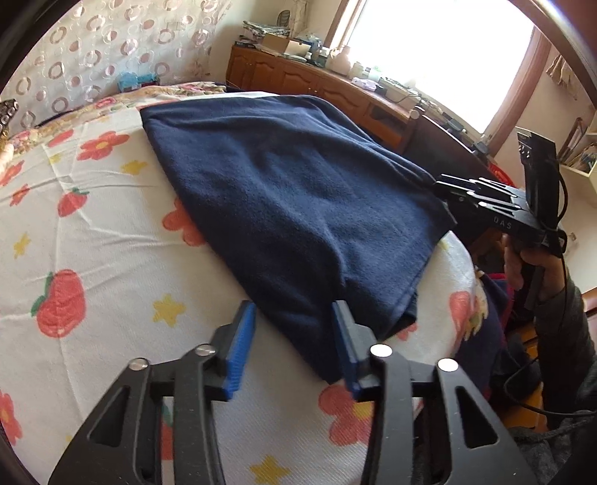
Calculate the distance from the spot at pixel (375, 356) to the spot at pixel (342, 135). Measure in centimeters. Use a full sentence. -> The 3D distance between the spot at pixel (375, 356) and the spot at pixel (342, 135) comes to 26 cm.
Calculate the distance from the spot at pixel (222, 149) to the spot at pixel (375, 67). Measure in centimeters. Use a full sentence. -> The 3D distance between the spot at pixel (222, 149) and the spot at pixel (375, 67) comes to 154 cm.
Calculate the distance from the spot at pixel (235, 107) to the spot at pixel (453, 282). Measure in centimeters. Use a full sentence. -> The 3D distance between the spot at pixel (235, 107) and the spot at pixel (453, 282) comes to 31 cm.
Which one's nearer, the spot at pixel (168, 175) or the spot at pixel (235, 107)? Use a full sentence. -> Of the spot at pixel (235, 107) and the spot at pixel (168, 175), the one nearer the lens is the spot at pixel (168, 175).
